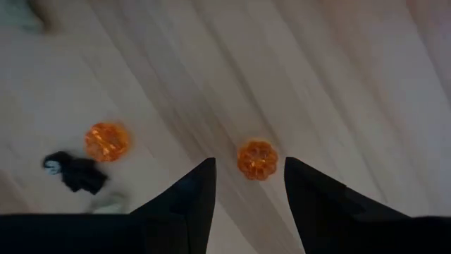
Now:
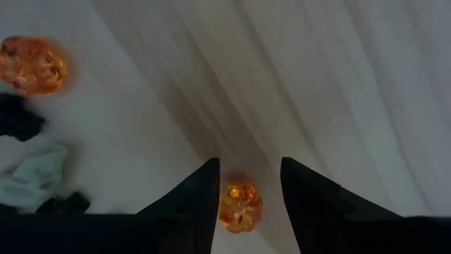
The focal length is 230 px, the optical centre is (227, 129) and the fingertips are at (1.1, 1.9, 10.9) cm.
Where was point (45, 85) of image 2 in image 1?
[113, 154]
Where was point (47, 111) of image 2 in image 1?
[110, 170]
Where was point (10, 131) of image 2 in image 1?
[84, 186]
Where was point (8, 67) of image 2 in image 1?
[91, 145]
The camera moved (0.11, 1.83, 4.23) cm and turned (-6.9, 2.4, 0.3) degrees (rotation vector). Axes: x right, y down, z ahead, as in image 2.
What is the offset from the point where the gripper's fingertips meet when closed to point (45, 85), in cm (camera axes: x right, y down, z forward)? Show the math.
Match in image 1: (113, 154)
Lens distortion: small
Corrected for the turn = (113, 154) rotated by (6.9, -2.4, -0.3) degrees = (102, 127)
Disparity in x = 102 - 45 = 57 px
Pixels from centre = 102 - 227 = -125 px
Depth = (focal length * move right - pixels from centre * move ahead) / disparity = (230 * 0.11 - (-125) * 4.23) / 57 = (25.3 - (-528.75)) / 57 = 554.05 / 57 = 9.7 cm
Right of the camera = (x - centre x) * depth / focal length = (45 - 227) * 9.7 / 230 = -7.7 cm
Down from the camera = (y - centre y) * depth / focal length = (85 - 129) * 9.7 / 230 = -1.9 cm
Offset = (right, down, depth) - fingertips = (-7.7, -1.9, 9.7) - (1.1, 1.9, 10.9) = (-8.8, -3.8, -1.2) cm
Between the fingers? no
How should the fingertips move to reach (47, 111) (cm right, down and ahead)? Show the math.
Match in image 1: (110, 170)
Lens distortion: small
Corrected for the turn = (110, 170) rotated by (6.9, -2.4, -0.3) degrees = (100, 143)
Disparity in x = 100 - 47 = 53 px
Pixels from centre = 100 - 227 = -127 px
Depth = (focal length * move right - pixels from centre * move ahead) / disparity = (230 * 0.11 - (-127) * 4.23) / 53 = (25.3 - (-537.21)) / 53 = 562.51 / 53 = 10.6 cm
Right of the camera = (x - centre x) * depth / focal length = (47 - 227) * 10.6 / 230 = -8.3 cm
Down from the camera = (y - centre y) * depth / focal length = (111 - 129) * 10.6 / 230 = -0.8 cm
Offset = (right, down, depth) - fingertips = (-8.3, -0.8, 10.6) - (1.1, 1.9, 10.9) = (-9.4, -2.7, -0.3) cm
Between the fingers? no
